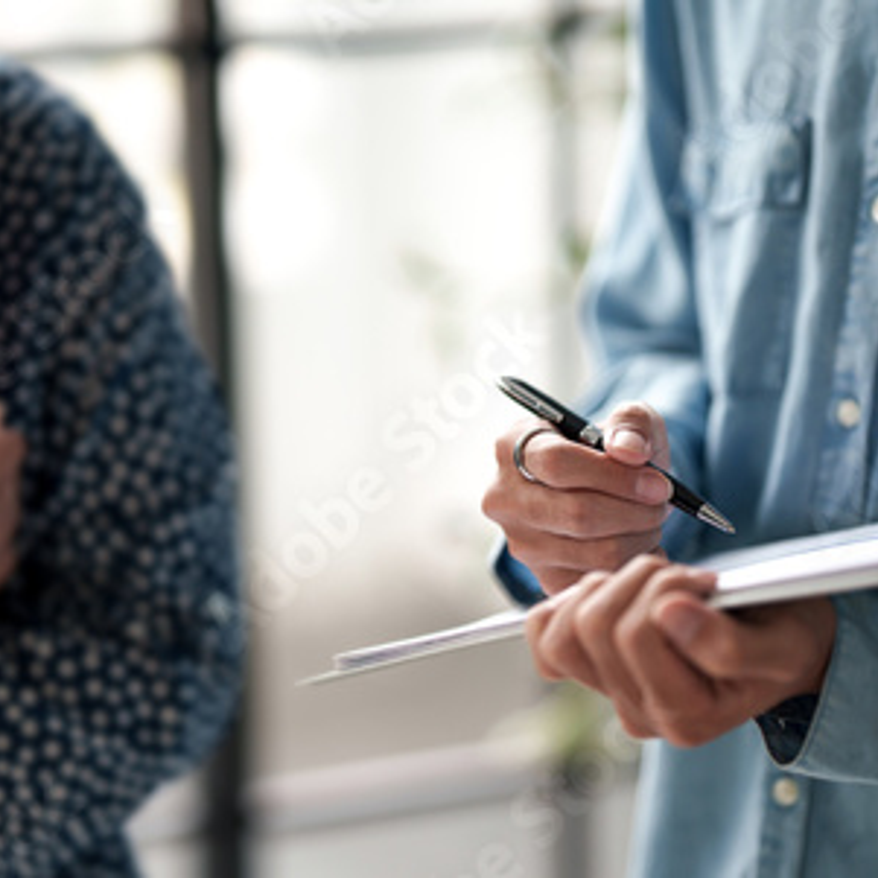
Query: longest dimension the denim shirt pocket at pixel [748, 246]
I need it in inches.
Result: 5.4 in
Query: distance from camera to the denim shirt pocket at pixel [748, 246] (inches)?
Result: 45.1 in
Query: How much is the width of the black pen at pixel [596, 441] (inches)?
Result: 0.4 in
